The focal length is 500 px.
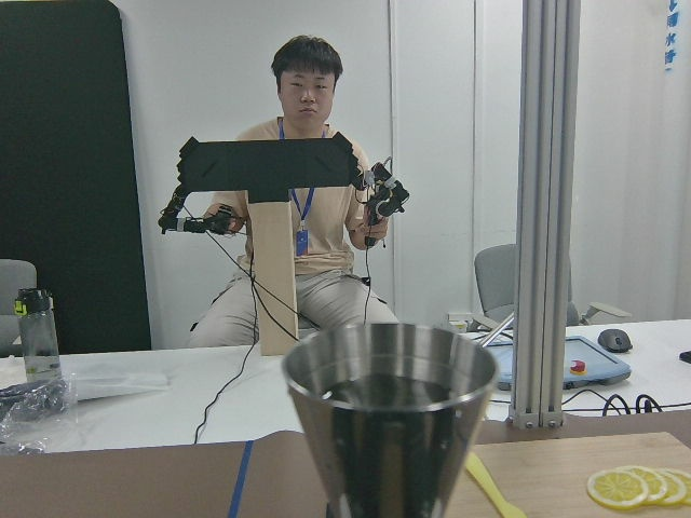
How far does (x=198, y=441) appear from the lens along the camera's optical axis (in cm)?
89.4

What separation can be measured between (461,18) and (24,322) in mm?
2279

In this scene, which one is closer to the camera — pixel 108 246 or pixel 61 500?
pixel 61 500

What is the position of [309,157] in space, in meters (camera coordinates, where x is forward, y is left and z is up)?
(1.215, 0.089, 0.254)

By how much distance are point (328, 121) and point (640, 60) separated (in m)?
1.642

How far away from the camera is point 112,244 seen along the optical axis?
2.356m

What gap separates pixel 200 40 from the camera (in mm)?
2349

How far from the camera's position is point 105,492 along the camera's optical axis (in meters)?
0.585

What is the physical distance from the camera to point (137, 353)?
1266mm

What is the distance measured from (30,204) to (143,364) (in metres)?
1.560

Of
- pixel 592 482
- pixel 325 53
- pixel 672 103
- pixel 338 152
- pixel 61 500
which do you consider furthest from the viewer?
pixel 672 103

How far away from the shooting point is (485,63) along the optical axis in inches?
98.34

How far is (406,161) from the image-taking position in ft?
8.351

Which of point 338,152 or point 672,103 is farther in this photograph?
point 672,103

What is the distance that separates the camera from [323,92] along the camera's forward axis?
159.9 centimetres

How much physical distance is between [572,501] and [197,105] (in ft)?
7.639

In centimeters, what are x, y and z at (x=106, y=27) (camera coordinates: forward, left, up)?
(221.3, 106.0, 103.7)

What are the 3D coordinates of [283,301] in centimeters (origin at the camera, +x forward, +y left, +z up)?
(127.3, 15.9, -10.1)

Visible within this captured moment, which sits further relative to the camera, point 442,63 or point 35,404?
point 442,63

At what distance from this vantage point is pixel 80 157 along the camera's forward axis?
2282 mm

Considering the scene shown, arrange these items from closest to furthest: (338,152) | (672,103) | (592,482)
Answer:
1. (592,482)
2. (338,152)
3. (672,103)

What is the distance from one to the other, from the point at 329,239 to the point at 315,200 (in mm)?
143

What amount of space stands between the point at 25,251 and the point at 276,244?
1682 millimetres
